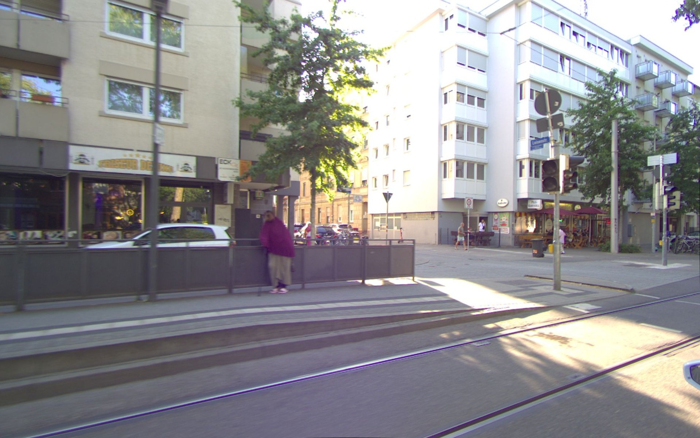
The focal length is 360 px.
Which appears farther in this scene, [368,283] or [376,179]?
[376,179]

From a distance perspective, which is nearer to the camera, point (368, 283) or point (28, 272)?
point (28, 272)

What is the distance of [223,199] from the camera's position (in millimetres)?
14496

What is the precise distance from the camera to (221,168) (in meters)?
13.2

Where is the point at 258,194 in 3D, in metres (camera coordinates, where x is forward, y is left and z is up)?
(17.75, 4.65, 1.29)

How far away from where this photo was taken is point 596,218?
1382 inches

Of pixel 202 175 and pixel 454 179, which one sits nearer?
pixel 202 175

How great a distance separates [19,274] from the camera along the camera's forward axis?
4978mm

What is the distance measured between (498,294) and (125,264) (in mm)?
6866

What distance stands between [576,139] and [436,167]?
30.8 ft

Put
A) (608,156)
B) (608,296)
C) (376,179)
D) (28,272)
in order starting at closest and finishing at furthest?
1. (28,272)
2. (608,296)
3. (608,156)
4. (376,179)

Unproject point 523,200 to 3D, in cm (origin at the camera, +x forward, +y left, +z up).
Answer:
(2647, -1258, 151)

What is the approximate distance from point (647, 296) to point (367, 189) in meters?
27.8

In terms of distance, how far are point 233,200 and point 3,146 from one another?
708 centimetres

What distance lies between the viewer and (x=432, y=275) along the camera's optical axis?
388 inches

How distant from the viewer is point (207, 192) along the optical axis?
48.0 ft

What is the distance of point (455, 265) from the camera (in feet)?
42.3

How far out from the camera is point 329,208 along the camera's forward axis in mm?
42528

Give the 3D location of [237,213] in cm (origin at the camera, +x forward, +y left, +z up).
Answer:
(1523, 486, 34)

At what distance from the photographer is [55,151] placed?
10744mm

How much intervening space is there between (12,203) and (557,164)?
841 inches

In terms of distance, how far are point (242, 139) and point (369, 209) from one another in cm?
1950

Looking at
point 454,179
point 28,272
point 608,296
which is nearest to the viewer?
point 28,272
